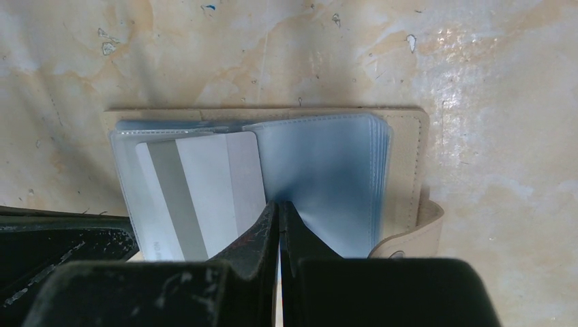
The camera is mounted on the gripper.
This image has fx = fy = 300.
Give an estimate of the distance between the spot at pixel column 430, row 143 and the spot at pixel column 533, row 124. (Unit: millimeters) Reply in plain English.
A straight line from the spot at pixel column 430, row 143 to the spot at pixel column 533, row 124 would be 38 mm long.

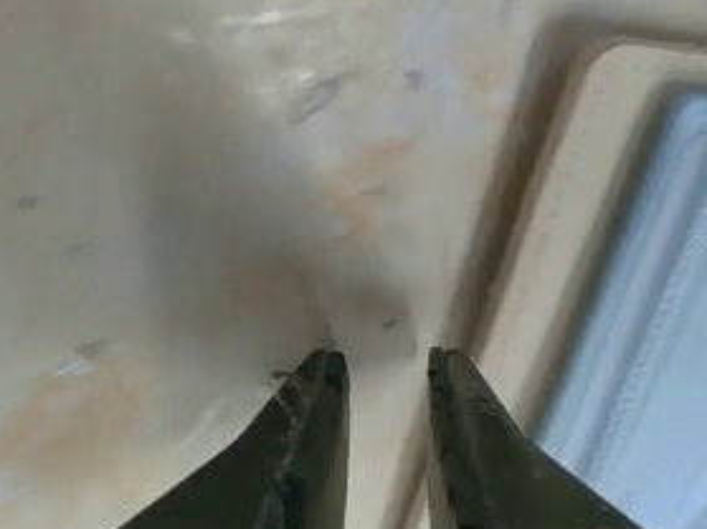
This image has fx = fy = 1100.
Give an estimate of the distance between the spot at pixel column 105, row 180 and the spot at pixel column 226, row 294. (Unit: millimeters) Reply in plain English.
A straight line from the spot at pixel column 105, row 180 to the spot at pixel column 226, row 294 would be 23 mm long.

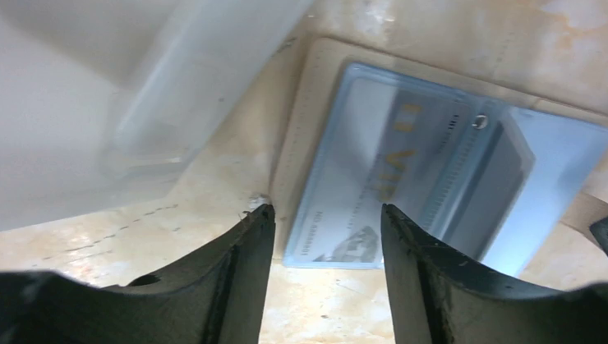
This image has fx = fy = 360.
Give an estimate of the distance between the spot at pixel column 449, row 197 and the spot at pixel column 141, row 139. (Unit: millimeters) Reply in plain English.
A straight line from the spot at pixel column 449, row 197 to the spot at pixel column 141, row 139 would be 133 mm long.

